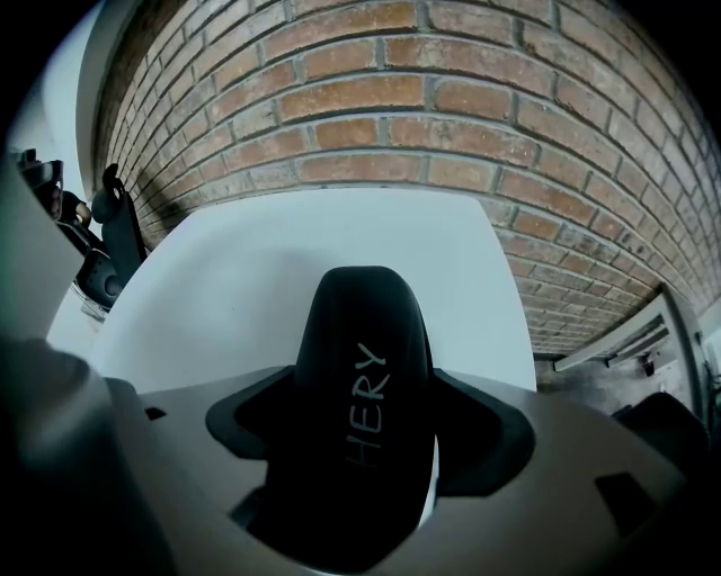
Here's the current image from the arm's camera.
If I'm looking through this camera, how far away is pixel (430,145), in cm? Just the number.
20.3
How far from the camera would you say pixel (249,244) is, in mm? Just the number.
226
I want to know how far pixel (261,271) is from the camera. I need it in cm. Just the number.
18.8
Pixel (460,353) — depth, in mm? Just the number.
111
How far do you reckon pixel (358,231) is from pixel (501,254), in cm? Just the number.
17.4
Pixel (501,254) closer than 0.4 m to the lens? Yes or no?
Yes
